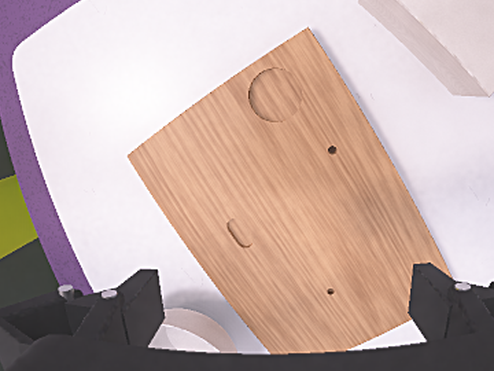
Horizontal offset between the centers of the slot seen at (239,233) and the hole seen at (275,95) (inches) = 3.5
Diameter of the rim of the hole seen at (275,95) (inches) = 1.2
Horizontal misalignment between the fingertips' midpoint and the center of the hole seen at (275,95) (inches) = 2.6
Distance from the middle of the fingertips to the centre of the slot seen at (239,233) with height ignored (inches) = 1.8
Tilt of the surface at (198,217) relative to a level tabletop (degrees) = 0
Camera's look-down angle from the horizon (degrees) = 71
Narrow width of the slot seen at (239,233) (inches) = 0.4
